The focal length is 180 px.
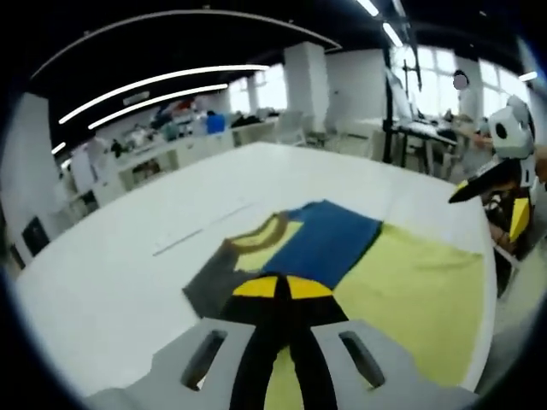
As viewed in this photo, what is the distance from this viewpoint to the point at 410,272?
20.3cm

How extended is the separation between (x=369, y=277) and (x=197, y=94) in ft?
22.620

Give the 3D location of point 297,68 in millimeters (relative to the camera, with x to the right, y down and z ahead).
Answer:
(380, -3147, 3448)

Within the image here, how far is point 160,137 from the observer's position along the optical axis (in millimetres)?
4310

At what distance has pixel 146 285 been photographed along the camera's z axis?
23.2 centimetres

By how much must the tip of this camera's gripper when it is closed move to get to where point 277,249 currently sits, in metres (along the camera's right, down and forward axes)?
(-0.003, 0.028, 0.167)

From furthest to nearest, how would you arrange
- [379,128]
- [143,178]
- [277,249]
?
[143,178] → [379,128] → [277,249]

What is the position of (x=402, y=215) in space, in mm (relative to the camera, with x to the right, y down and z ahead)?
(258, 29, 322)

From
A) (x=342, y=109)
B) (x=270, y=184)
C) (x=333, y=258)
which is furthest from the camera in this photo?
(x=342, y=109)

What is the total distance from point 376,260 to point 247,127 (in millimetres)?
2494

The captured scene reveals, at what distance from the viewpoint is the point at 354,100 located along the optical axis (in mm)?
3758

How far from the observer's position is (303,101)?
376.6cm

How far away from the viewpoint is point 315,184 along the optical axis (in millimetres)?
499

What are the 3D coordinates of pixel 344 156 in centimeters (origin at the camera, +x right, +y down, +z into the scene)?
(25.7, -18.4, 69.4)

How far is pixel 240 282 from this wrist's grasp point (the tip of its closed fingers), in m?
0.142

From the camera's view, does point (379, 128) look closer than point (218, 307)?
No

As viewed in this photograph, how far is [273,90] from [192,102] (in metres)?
2.821

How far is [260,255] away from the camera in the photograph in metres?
0.282

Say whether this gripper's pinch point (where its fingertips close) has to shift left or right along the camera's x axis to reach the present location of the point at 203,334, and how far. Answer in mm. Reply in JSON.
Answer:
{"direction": "left", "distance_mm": 27}

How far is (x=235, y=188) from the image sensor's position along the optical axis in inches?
21.06

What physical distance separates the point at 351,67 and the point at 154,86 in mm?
5550

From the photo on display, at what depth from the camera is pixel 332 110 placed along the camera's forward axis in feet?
14.024

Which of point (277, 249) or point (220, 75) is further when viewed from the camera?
point (220, 75)

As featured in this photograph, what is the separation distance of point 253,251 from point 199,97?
672.8 centimetres

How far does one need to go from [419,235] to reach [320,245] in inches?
7.74

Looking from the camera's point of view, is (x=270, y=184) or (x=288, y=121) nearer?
(x=270, y=184)

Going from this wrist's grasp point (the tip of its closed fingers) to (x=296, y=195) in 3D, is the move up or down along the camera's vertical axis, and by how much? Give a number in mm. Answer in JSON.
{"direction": "up", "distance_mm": 67}
